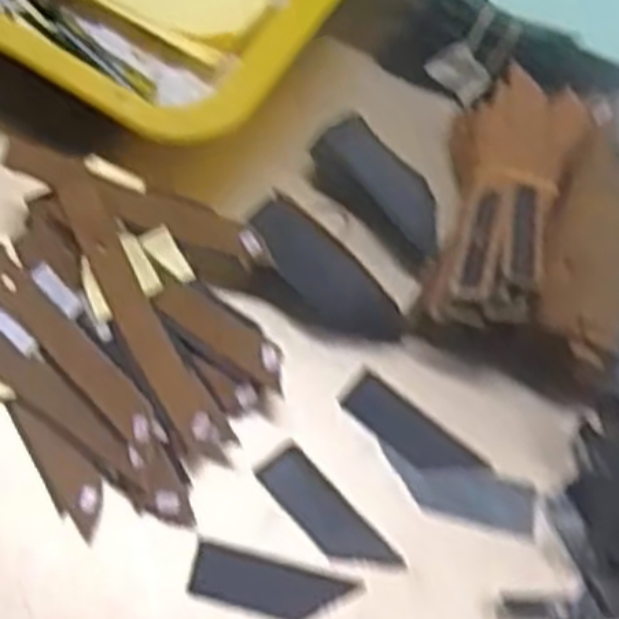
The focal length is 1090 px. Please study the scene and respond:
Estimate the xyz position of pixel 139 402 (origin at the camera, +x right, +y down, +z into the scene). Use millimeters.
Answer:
(-69, 38, 443)

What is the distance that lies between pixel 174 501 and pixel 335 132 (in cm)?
18.7

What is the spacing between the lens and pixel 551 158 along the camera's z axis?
49.5 centimetres

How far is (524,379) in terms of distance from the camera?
494mm

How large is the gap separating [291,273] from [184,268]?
47mm

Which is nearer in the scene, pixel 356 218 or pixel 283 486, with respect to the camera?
pixel 283 486

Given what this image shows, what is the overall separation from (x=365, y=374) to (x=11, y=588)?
0.559 feet

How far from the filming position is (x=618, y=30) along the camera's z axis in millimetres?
713

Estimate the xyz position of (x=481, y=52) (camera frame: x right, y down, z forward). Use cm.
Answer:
(8.5, -12.7, 53.8)

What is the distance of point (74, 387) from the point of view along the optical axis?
0.45m

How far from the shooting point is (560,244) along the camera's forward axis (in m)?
0.49

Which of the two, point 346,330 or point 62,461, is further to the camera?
point 346,330

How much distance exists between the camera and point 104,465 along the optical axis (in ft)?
1.43

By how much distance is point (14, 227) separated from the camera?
47.5cm

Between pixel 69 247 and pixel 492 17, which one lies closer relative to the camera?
pixel 69 247

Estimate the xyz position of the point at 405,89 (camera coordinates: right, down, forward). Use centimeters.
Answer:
(4.9, -11.3, 55.5)

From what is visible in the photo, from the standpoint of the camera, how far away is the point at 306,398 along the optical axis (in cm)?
47.3

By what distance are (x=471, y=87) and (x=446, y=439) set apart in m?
0.18

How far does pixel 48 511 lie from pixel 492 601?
0.18m

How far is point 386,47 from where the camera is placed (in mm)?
571

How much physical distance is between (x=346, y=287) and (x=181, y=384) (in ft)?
0.29
